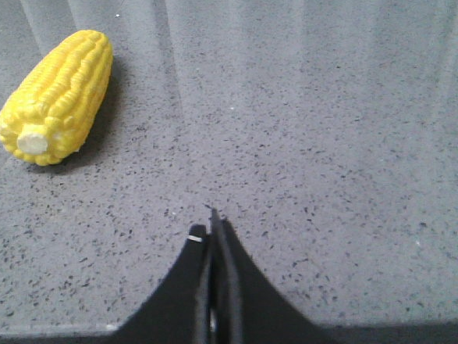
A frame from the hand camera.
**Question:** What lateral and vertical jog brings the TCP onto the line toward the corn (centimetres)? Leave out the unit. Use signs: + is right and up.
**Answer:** [-9.2, +1.1]

